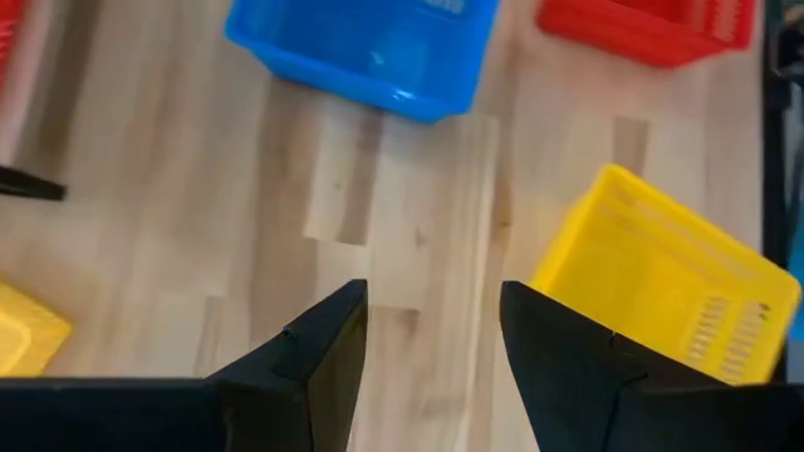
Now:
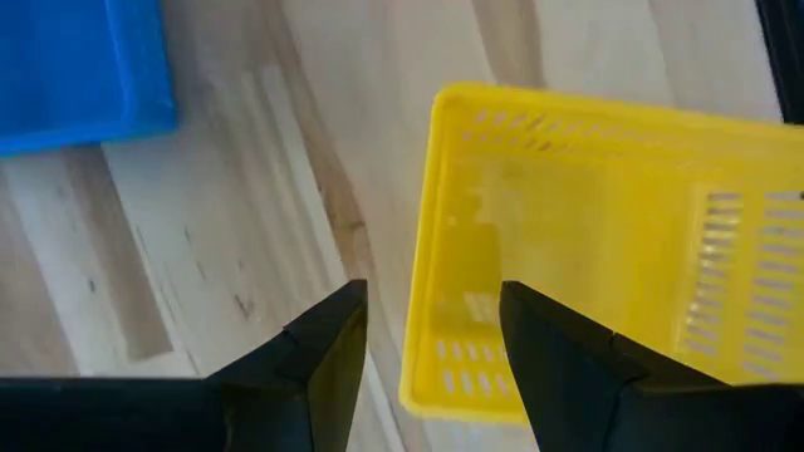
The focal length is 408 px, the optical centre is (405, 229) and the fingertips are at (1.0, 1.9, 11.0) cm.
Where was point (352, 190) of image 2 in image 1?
[511, 204]
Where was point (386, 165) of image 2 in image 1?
[536, 198]
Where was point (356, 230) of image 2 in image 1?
[504, 227]
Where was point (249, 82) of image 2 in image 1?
[480, 121]
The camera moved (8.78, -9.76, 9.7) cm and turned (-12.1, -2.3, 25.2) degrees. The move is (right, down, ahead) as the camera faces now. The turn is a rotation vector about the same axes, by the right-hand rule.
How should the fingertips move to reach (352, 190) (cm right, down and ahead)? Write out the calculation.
Same point in image 1: (511, 204)
Lens distortion: small
With the camera's turn undone = (511, 204) rotated by (12.1, 2.3, -25.2) degrees = (492, 67)
Parallax in x = 492 - 352 = 140 px
Pixels from centre = 492 - 405 = 87 px
Depth = (focal length · move right - pixels from centre · move ahead) / parallax = (408 · 8.78 - 87 · 9.7) / 140 = (3582.24 - 843.9) / 140 = 2738.34 / 140 = 19.6 cm
Right of the camera = (x - centre x) · depth / focal length = (352 - 405) · 19.6 / 408 = -2.5 cm
Down from the camera = (y - centre y) · depth / focal length = (190 - 229) · 19.6 / 408 = -1.9 cm
From the fingertips = (right, down, depth) - fingertips = (-2.5, -1.9, 19.6) - (1.0, 1.9, 11.0) = (-3.5, -3.8, 8.6) cm
Between the fingers? no
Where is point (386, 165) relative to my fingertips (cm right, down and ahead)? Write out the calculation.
Same point in image 1: (536, 198)
Lens distortion: small
With the camera's turn undone = (536, 198) rotated by (12.1, 2.3, -25.2) degrees = (514, 49)
Parallax in x = 514 - 386 = 128 px
Pixels from centre = 514 - 405 = 109 px
Depth = (focal length · move right - pixels from centre · move ahead) / parallax = (408 · 8.78 - 109 · 9.7) / 128 = (3582.24 - 1057.3) / 128 = 2524.94 / 128 = 19.7 cm
Right of the camera = (x - centre x) · depth / focal length = (386 - 405) · 19.7 / 408 = -0.9 cm
Down from the camera = (y - centre y) · depth / focal length = (165 - 229) · 19.7 / 408 = -3.1 cm
From the fingertips = (right, down, depth) - fingertips = (-0.9, -3.1, 19.7) - (1.0, 1.9, 11.0) = (-1.9, -5.0, 8.7) cm
Between the fingers? no
